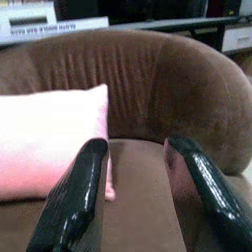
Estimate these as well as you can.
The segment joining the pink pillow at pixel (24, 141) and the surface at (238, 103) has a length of 495 mm.
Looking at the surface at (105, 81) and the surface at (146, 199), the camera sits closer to the surface at (146, 199).
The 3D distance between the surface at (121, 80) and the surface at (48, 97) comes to 278 mm.
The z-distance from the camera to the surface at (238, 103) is 515 mm.
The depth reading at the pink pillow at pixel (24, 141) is 451 mm.
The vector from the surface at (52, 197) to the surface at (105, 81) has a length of 679 mm.
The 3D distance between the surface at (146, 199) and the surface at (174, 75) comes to 362 mm.
